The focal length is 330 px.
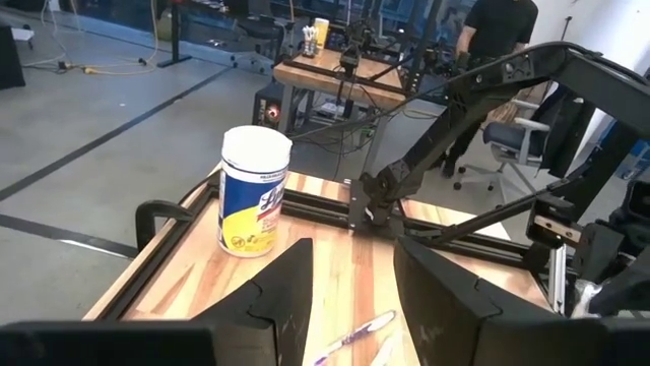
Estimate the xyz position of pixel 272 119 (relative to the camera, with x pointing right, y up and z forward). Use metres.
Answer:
(-0.414, 0.508, 2.507)

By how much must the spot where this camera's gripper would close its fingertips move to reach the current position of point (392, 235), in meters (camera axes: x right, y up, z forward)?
(0.130, -0.086, 0.596)

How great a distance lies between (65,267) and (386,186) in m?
1.581

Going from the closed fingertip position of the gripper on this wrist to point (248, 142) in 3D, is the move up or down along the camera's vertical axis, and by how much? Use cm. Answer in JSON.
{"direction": "up", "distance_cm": 8.5}

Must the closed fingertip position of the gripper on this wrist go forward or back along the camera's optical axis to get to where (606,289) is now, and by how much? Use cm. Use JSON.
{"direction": "forward", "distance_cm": 14.9}

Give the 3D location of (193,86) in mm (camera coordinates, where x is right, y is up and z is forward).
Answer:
(-1511, 1122, 3703)

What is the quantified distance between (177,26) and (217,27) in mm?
529

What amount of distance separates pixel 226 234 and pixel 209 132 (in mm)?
2504

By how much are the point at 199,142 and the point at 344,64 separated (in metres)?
1.524

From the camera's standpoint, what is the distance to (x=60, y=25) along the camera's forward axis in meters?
4.254

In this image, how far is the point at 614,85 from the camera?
350 millimetres

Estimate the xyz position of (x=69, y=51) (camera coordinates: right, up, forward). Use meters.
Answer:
(-2.937, 1.538, 3.708)

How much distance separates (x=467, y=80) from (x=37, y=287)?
5.831 ft

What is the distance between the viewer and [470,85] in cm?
47.8

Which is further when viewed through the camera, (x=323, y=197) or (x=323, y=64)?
(x=323, y=64)

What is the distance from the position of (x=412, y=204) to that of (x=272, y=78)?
4.091 m

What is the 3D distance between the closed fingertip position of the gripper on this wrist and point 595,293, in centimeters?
26.0

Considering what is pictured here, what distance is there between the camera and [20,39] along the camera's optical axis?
329.2 centimetres

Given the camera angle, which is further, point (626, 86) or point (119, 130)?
point (119, 130)

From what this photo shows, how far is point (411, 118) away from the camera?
4.247 meters

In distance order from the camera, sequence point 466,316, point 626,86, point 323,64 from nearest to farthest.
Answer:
point 466,316, point 626,86, point 323,64

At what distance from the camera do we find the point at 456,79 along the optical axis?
49.5 centimetres

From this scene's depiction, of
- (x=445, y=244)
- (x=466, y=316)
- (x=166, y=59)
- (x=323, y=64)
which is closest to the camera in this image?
(x=466, y=316)

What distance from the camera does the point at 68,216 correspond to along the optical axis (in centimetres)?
173.4

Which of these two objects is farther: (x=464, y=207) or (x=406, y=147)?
(x=406, y=147)

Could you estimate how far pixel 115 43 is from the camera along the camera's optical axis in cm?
432.5

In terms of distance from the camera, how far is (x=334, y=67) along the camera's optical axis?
78.63 inches
